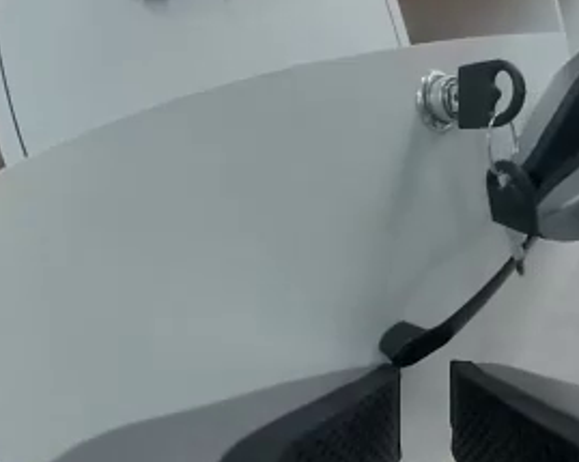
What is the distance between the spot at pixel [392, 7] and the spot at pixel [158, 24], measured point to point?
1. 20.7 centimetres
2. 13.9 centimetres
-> 1
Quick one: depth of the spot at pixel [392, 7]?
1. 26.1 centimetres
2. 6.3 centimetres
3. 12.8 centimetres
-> 1
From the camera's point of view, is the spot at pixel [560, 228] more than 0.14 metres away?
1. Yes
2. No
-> 2
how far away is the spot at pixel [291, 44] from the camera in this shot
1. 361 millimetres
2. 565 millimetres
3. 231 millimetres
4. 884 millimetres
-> 3
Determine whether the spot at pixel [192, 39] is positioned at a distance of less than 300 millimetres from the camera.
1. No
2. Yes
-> 2
